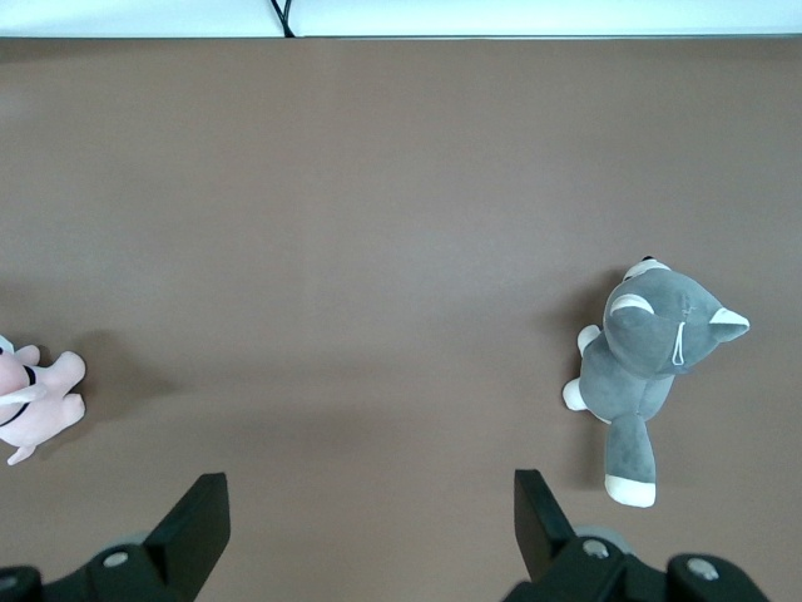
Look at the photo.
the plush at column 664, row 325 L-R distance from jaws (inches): right: 10.8
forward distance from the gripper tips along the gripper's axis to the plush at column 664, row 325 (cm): 32.0
